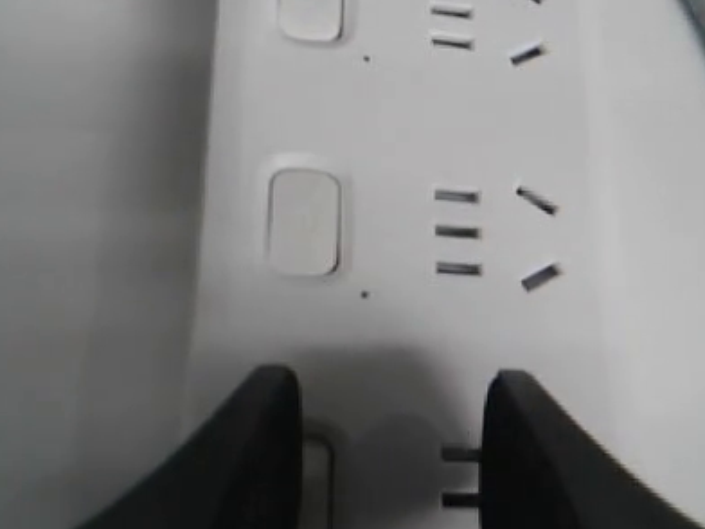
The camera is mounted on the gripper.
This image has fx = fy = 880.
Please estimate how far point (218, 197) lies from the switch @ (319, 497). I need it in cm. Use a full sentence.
The switch @ (319, 497) lies at a distance from point (218, 197) of about 4.8 centimeters.
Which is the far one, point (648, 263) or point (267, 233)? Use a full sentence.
Of point (648, 263) and point (267, 233), the camera is farther from point (648, 263).
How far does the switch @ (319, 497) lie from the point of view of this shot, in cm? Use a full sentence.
The switch @ (319, 497) sits 13.0 centimeters from the camera.
